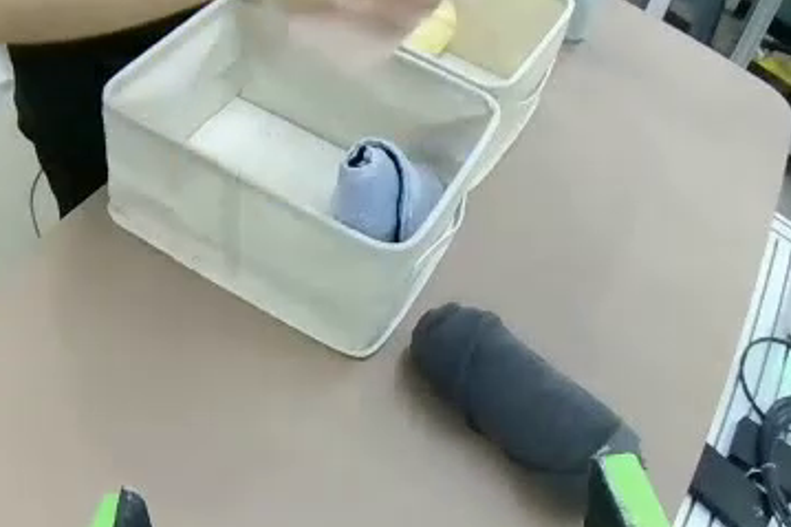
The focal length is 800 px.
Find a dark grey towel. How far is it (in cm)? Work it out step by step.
Pixel: (516, 400)
Opposite edges: (487, 437), (547, 364)
Apparent size = √((547 − 487)² + (437 − 364)²) = 94 px
True size ≈ 7.3 cm
Depth = focal length × true size ÷ apparent size = 800 × 7.3 ÷ 94 = 62.1 cm
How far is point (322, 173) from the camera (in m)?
0.776
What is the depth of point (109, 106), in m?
0.612
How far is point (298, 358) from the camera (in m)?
0.652
